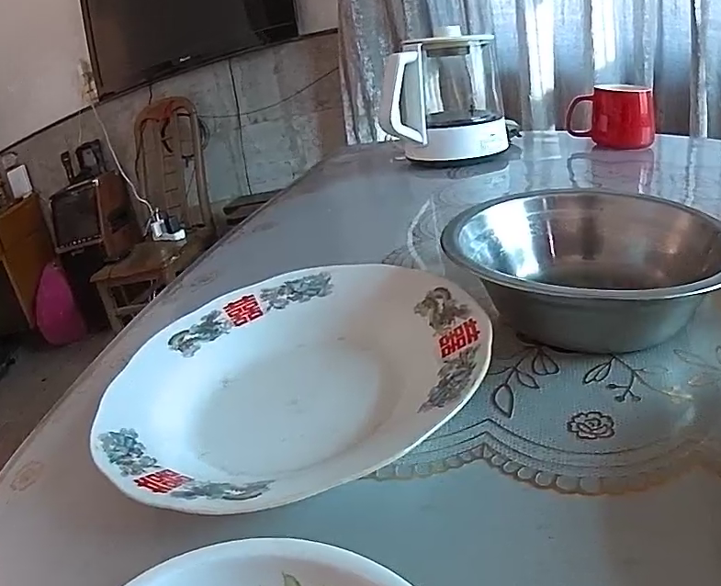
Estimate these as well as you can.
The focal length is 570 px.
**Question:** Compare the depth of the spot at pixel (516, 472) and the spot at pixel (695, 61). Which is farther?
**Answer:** the spot at pixel (695, 61)

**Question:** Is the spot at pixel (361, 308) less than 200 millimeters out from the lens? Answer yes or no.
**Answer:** no

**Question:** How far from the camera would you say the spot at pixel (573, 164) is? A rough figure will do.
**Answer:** 639 millimeters

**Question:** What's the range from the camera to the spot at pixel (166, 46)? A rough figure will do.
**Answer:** 2091 millimeters

